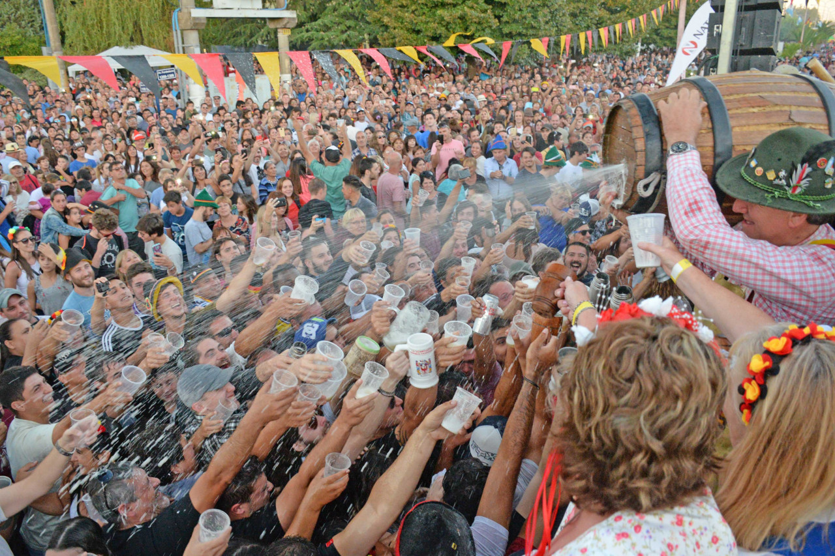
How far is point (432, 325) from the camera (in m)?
4.035
